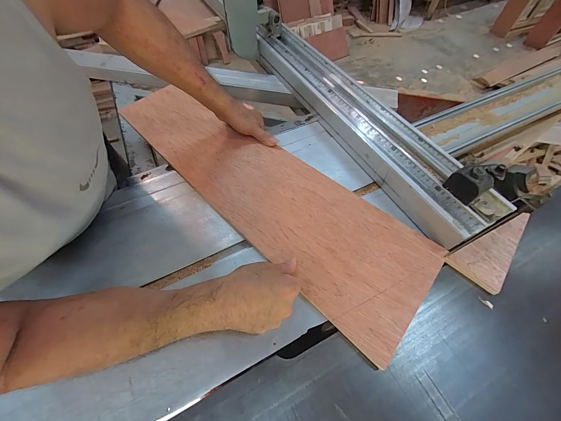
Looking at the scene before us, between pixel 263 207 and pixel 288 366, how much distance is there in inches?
9.41

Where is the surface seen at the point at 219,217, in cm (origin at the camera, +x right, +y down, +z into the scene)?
(-10.9, 1.2, 42.4)

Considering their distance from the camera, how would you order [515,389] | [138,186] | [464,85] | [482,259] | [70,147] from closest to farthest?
1. [70,147]
2. [515,389]
3. [482,259]
4. [138,186]
5. [464,85]

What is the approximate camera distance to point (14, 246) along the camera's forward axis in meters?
0.217

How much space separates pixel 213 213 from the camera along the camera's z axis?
16.82 inches

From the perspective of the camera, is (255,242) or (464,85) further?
(464,85)

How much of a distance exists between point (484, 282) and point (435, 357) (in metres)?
0.138

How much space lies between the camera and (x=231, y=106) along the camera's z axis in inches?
18.31

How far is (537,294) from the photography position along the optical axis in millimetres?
340

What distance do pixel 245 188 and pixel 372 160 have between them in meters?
0.244

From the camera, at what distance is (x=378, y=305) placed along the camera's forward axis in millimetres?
327

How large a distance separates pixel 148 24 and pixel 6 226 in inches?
12.20

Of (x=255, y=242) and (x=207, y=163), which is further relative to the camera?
(x=207, y=163)

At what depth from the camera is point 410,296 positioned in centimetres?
33.3

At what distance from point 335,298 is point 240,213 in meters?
0.203

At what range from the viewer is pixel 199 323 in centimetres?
26.6

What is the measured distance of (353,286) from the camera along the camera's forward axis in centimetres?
34.4

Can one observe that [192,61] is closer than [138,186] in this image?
Yes

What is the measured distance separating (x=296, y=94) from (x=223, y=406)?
62.5 cm

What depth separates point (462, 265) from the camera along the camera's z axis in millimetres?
364

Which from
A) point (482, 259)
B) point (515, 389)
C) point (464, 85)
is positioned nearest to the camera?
point (515, 389)

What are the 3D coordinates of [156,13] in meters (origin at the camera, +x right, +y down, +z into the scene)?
(-0.178, -0.282, 0.341)

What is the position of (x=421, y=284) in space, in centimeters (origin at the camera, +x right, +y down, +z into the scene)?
(20.3, 10.5, 34.2)
